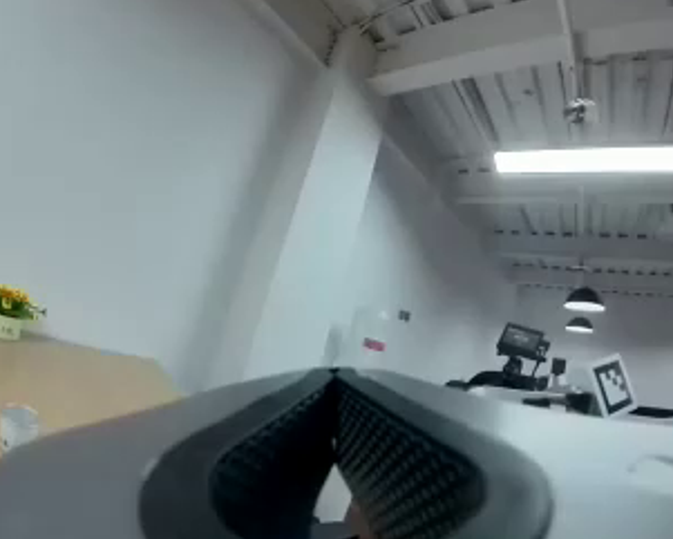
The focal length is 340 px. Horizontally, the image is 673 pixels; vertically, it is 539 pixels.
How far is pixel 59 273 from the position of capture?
0.982 metres

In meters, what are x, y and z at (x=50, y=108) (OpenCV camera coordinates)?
(-0.957, -0.501, 0.821)

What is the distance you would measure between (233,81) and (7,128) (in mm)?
957

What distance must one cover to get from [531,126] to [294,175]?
1.978 meters

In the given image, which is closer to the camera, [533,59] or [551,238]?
[533,59]

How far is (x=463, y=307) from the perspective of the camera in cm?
378.9

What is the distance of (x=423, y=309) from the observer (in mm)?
3097

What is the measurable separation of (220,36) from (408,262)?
2155 mm

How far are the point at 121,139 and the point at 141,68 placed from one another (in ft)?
0.968

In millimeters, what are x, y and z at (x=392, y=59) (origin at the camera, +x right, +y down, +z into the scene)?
(340, -1204, 1703)

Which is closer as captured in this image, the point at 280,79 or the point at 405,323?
the point at 280,79

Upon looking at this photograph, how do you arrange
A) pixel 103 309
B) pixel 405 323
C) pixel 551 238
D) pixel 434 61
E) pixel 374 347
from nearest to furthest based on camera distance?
pixel 103 309
pixel 434 61
pixel 374 347
pixel 405 323
pixel 551 238

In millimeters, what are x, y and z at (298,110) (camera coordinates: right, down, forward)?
(-204, -863, 1693)

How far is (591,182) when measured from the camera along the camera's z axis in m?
2.384

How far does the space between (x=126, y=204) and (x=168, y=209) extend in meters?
0.180

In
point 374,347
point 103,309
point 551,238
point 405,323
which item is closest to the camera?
point 103,309

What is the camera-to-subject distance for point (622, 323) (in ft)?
12.721

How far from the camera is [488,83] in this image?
2.004 metres

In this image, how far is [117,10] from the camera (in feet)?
2.868

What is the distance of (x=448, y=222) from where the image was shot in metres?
3.281

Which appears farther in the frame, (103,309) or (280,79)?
(280,79)

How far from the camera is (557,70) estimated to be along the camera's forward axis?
168.4 centimetres

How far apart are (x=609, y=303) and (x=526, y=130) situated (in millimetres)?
3178
